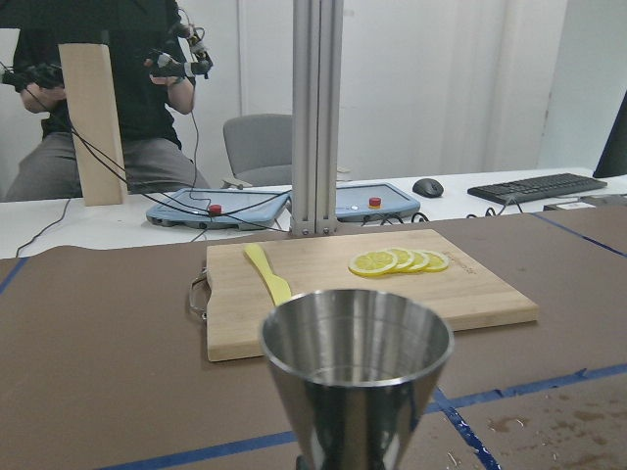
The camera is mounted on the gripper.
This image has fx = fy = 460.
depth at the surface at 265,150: 215.7 cm
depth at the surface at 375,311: 14.2 cm
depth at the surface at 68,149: 142.1 cm
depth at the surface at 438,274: 52.9 cm
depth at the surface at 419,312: 13.3 cm
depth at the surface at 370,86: 261.6 cm
